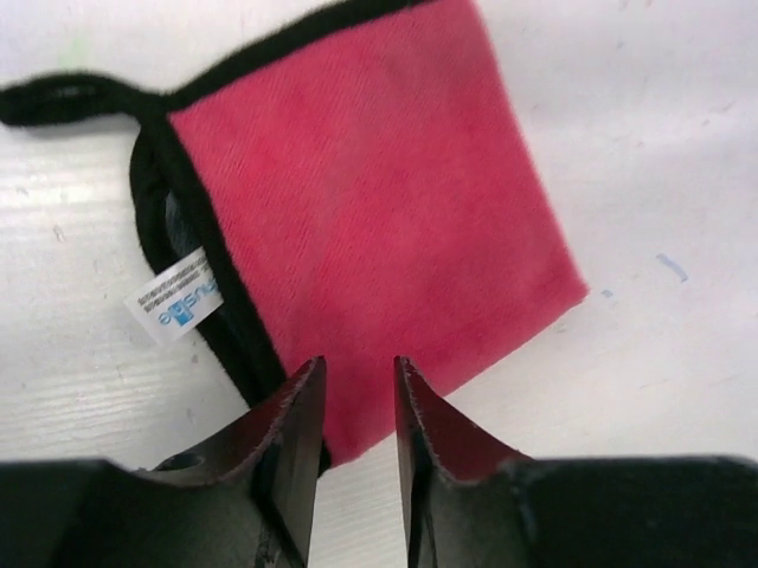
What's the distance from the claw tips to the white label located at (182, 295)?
approx. 6.4 cm

